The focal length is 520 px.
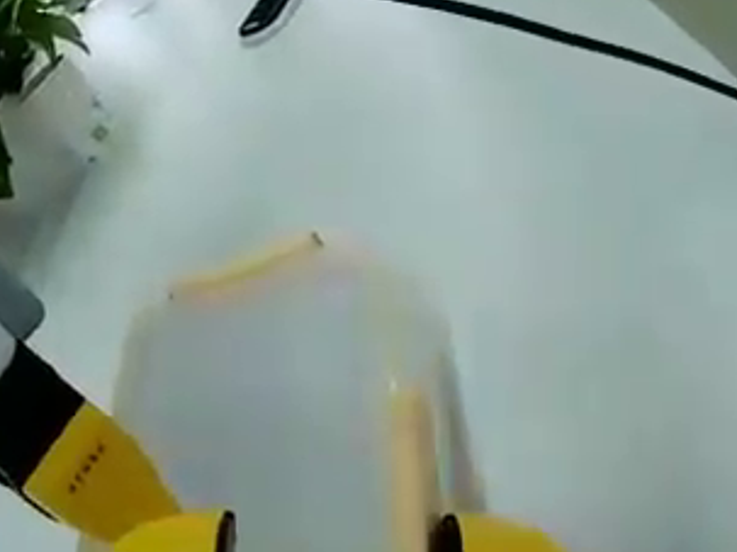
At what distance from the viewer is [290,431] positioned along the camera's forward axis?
215 millimetres

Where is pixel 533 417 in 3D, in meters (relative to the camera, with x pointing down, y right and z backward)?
(0.051, 0.061, -0.178)

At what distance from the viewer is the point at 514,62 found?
0.289 metres

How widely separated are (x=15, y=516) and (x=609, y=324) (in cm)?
36.1

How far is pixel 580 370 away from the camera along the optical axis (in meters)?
0.180

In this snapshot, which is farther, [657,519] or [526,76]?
[526,76]

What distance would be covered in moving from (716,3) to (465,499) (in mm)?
1852

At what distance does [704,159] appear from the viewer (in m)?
0.201

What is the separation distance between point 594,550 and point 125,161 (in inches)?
18.55

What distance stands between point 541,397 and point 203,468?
154 mm

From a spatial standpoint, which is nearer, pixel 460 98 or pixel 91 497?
pixel 91 497

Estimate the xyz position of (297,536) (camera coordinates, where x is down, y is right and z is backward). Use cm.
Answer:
(10.3, -2.7, -18.4)

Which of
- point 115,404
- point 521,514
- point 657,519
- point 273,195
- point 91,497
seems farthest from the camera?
point 273,195

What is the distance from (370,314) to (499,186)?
88 millimetres

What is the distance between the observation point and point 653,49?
0.249m

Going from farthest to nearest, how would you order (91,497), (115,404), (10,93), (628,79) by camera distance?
(10,93) > (115,404) > (628,79) > (91,497)

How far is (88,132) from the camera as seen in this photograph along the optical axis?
16.44 inches

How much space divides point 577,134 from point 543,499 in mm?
174

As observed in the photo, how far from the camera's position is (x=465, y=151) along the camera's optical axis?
26.4cm

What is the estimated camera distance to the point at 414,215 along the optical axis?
255 millimetres

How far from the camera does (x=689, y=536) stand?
5.13 inches

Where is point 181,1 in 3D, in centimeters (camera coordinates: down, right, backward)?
(-45.0, -29.9, -71.4)

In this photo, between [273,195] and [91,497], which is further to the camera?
[273,195]
